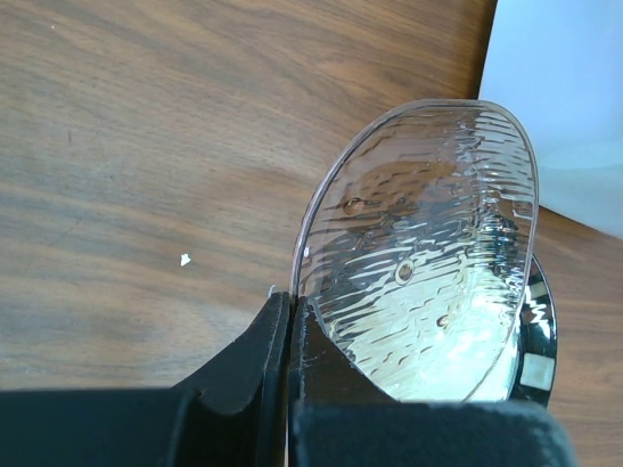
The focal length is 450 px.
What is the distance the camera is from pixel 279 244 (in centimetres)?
29.4

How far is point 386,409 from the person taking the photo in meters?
0.04

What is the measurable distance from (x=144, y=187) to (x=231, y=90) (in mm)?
82

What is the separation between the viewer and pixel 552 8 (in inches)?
10.54

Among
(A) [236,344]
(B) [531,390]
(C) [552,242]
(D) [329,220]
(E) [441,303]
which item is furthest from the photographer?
(C) [552,242]

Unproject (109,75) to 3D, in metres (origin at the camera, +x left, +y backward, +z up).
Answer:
(0.115, -0.253, 0.090)

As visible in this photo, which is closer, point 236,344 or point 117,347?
point 236,344

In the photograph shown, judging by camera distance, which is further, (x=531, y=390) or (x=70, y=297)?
(x=531, y=390)

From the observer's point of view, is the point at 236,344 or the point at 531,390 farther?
the point at 531,390

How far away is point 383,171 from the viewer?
16.0cm

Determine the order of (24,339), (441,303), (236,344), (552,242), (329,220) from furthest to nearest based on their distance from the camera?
1. (552,242)
2. (24,339)
3. (441,303)
4. (329,220)
5. (236,344)

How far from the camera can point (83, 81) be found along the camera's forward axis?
0.25 metres

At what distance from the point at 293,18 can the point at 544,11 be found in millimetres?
162

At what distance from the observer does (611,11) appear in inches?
8.74

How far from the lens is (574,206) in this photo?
31.5cm

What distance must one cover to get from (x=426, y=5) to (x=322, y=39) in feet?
0.32

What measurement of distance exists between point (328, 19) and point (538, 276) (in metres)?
0.25

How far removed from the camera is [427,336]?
0.607ft

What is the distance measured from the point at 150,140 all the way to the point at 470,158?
0.593 feet

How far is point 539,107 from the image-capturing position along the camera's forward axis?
0.27 metres

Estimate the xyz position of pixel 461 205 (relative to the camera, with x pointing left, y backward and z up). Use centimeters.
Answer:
(-6.4, -18.8, 1.2)

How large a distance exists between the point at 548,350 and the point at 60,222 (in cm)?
36.2

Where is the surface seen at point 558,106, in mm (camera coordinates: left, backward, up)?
(-141, -248, 72)
